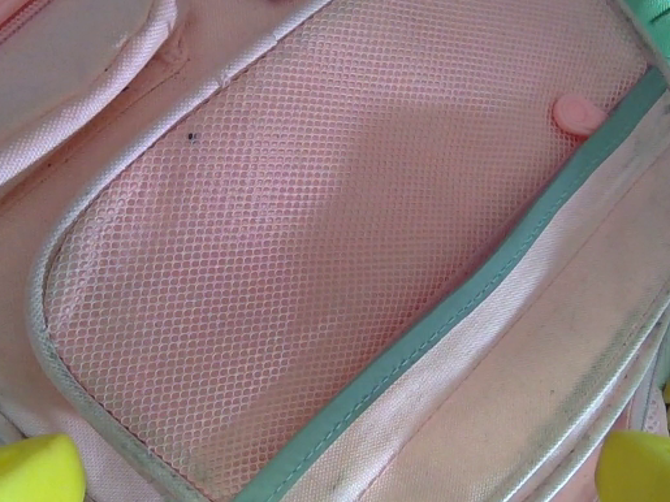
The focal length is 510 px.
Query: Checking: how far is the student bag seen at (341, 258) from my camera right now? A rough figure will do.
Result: about 15 cm
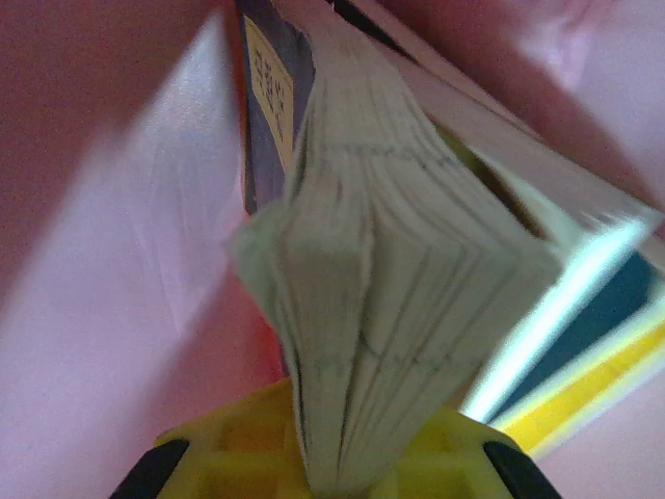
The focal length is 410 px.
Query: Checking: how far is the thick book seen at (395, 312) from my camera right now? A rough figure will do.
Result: about 5 cm
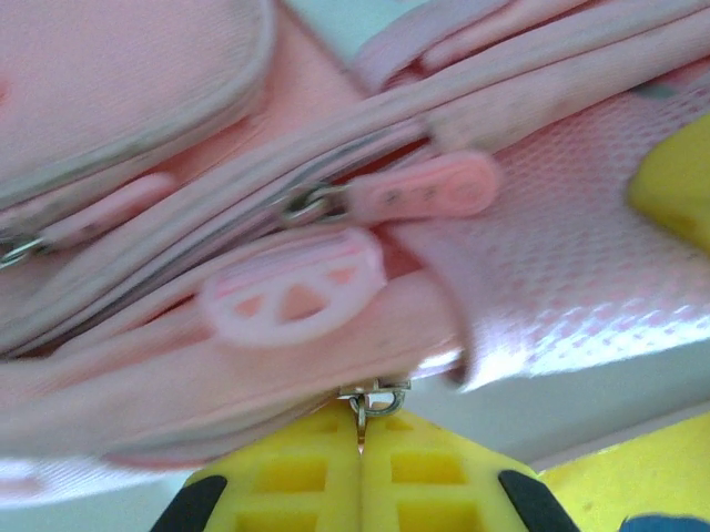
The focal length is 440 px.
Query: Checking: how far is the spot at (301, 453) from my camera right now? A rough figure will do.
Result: about 7 cm
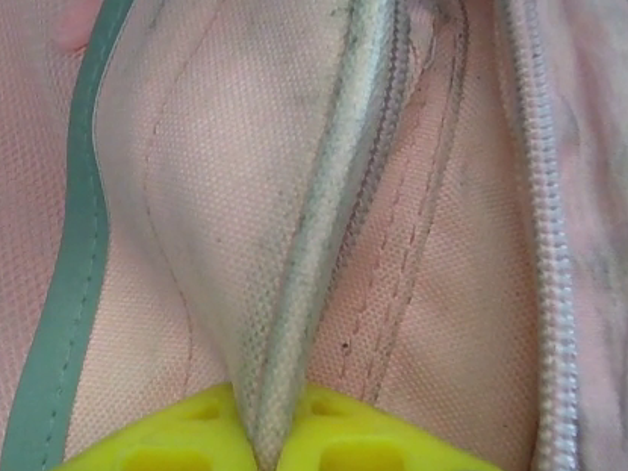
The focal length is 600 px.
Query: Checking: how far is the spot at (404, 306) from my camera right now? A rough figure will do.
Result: about 10 cm
